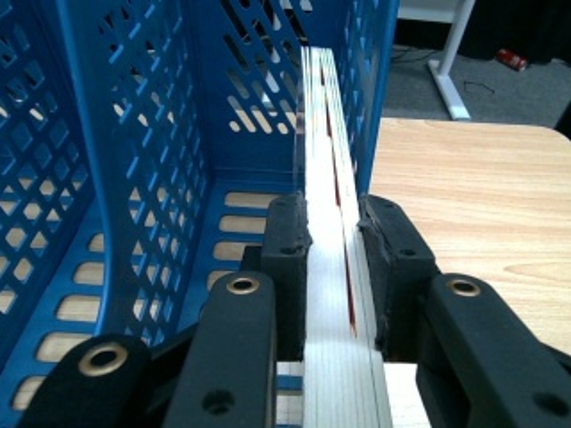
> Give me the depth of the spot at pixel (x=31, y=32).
206 mm.
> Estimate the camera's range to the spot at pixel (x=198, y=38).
215 mm.
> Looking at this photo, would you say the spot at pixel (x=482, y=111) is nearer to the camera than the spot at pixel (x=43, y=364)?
No.
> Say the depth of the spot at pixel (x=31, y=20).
205 mm.
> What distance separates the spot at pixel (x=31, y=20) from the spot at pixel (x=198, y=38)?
85 mm.
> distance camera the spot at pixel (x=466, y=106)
1520 mm.
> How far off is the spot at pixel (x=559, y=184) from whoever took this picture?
314 mm.
